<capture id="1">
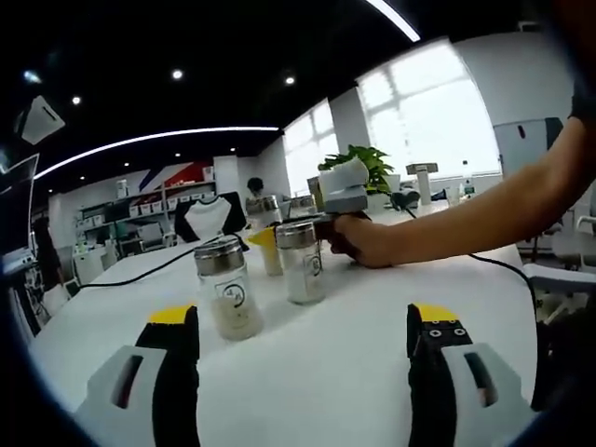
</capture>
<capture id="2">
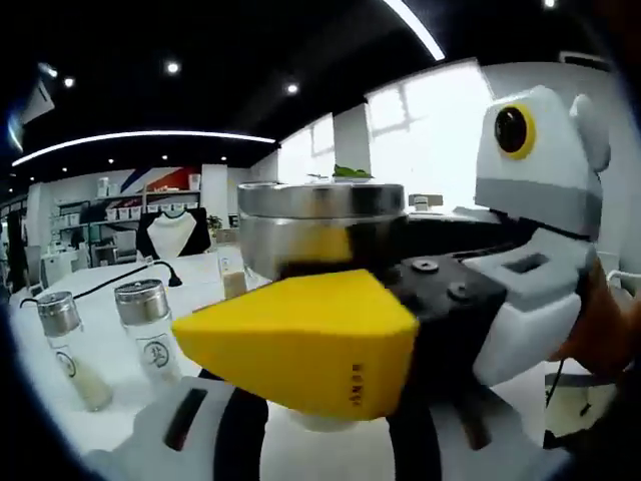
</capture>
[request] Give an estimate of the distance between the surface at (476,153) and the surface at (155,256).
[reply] ~272.7 centimetres
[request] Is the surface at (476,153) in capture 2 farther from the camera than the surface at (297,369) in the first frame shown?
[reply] Yes
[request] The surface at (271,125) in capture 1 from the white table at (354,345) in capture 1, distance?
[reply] ~471.4 centimetres
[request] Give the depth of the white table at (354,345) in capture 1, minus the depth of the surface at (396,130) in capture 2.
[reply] -215.1 centimetres
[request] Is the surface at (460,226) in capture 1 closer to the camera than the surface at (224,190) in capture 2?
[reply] Yes
